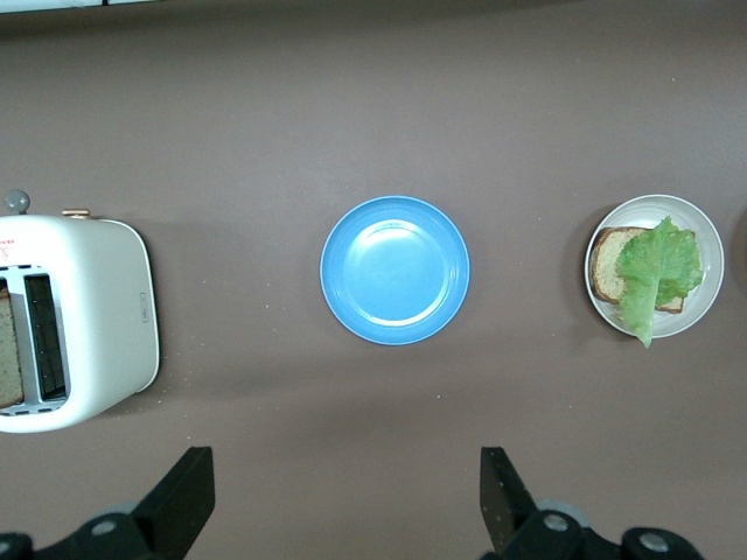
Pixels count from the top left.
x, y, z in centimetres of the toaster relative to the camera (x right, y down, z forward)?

(-30.1, 4.5, 45.2)

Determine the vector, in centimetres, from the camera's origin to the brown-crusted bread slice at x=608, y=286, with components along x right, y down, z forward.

(31.8, 0.2, 61.8)

